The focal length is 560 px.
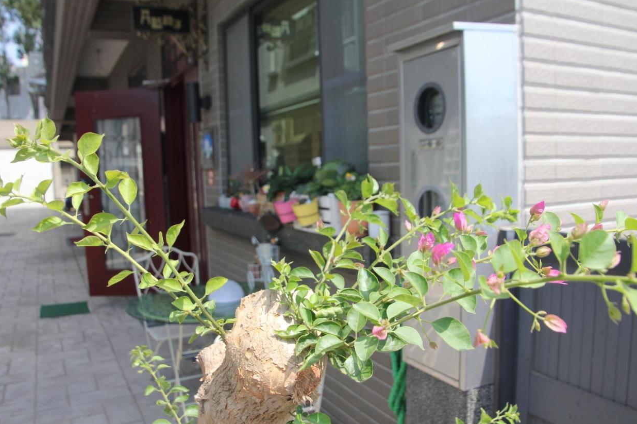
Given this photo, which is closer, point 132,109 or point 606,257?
point 606,257

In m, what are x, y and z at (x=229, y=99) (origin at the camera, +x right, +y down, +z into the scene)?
(-0.82, -1.03, 5.11)

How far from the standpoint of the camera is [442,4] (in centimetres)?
237

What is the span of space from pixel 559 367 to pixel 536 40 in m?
1.22

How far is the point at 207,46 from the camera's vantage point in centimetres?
548

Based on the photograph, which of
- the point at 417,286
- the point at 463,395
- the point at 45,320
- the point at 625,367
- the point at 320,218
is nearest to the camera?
the point at 417,286

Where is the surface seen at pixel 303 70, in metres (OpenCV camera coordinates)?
(-0.10, -0.99, 3.92)

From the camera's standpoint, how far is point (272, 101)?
4391mm

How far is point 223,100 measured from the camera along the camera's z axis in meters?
5.19

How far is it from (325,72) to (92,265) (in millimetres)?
4352

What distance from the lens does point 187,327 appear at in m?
4.18

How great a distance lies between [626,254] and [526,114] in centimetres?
68

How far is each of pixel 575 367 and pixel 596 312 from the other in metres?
0.23

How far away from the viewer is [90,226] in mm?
870

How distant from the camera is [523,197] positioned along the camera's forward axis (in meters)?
2.12

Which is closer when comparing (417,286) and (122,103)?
(417,286)

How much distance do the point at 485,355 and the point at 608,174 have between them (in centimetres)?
101

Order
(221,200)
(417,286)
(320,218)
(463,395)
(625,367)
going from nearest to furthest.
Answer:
(417,286), (625,367), (463,395), (320,218), (221,200)

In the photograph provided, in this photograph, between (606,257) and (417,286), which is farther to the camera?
(417,286)

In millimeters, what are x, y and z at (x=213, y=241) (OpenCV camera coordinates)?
(-1063, 303, 5640)

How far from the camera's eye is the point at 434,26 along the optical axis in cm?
243

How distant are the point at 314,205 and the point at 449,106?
3.96 feet

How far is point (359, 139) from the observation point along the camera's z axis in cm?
320
